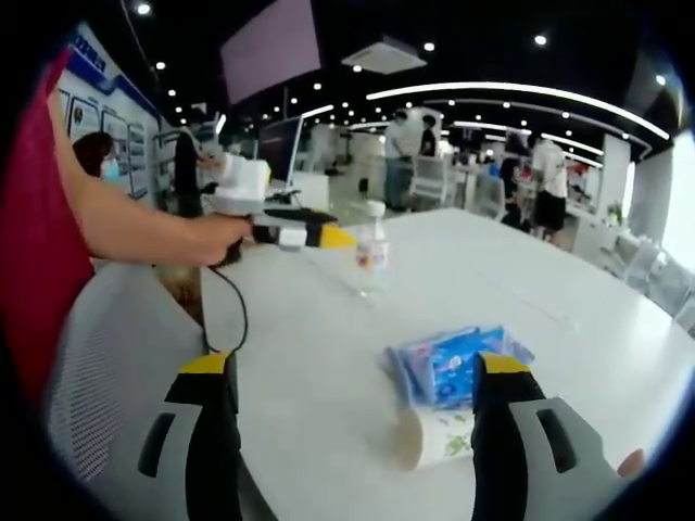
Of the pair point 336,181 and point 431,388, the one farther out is point 336,181.
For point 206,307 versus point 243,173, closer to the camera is point 243,173.
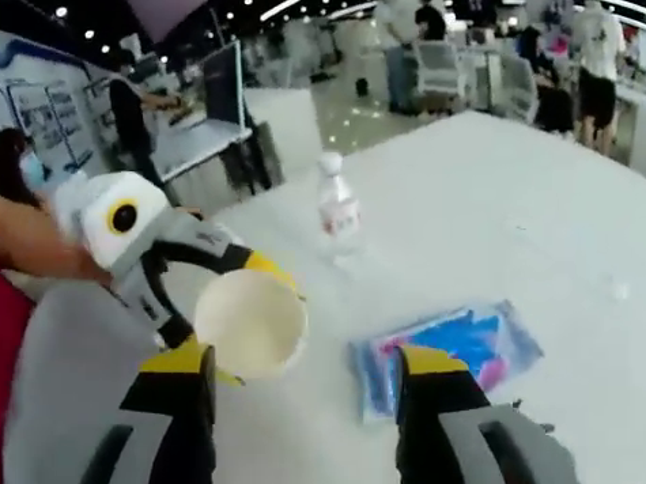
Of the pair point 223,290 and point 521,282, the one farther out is point 521,282.
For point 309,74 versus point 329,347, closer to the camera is point 329,347.
